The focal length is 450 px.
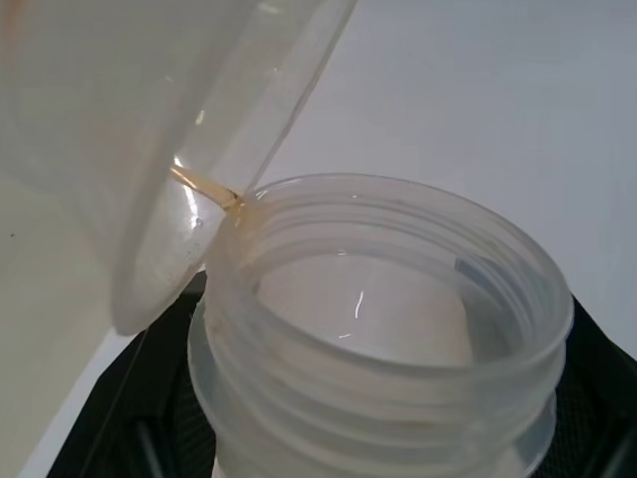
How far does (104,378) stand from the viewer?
0.067m

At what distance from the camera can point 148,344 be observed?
0.069m

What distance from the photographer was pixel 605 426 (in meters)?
0.066

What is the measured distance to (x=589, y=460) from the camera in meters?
0.067

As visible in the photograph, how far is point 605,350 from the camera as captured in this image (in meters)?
0.074

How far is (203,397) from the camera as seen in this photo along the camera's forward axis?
0.070 metres

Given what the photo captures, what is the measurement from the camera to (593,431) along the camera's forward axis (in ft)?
0.221

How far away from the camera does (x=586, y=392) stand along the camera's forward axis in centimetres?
6.9

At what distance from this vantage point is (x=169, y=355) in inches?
2.66
